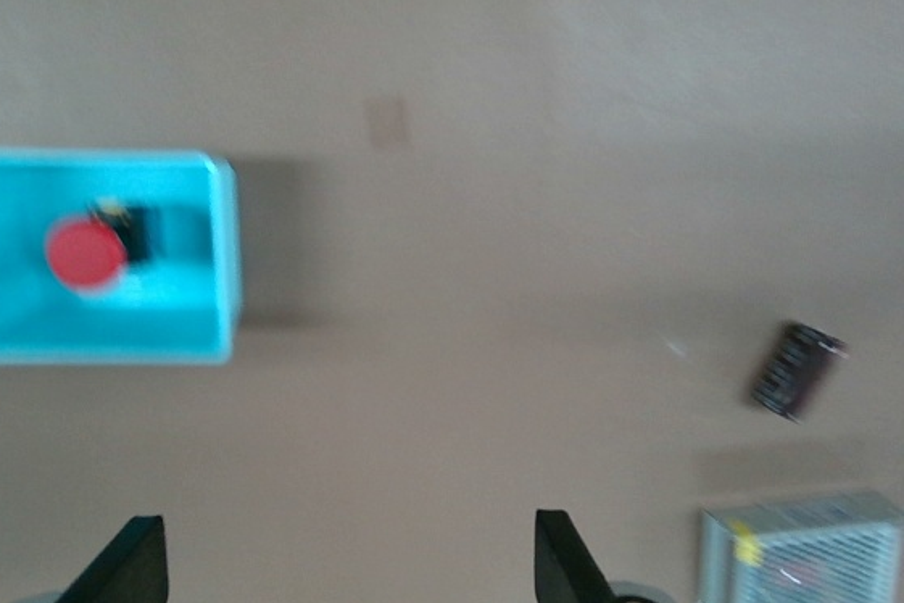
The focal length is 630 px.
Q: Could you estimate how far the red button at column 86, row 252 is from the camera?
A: 31.0 centimeters, roughly.
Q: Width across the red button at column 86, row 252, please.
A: About 3.9 centimeters, judging by the image.
